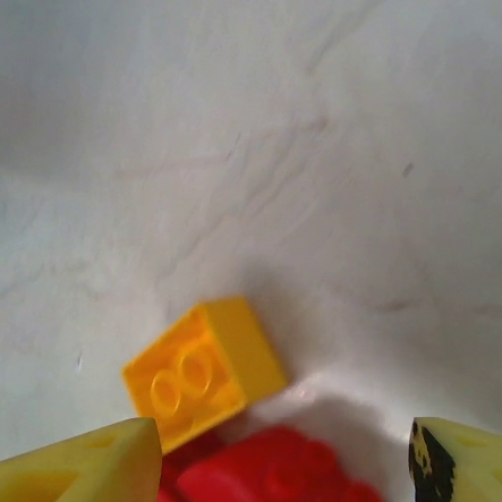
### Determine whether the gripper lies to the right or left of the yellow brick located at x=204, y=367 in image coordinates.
right

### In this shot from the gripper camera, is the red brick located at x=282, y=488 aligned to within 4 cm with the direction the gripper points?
yes

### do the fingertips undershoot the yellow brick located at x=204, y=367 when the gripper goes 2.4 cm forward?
yes

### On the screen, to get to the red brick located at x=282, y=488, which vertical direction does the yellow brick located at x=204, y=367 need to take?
down

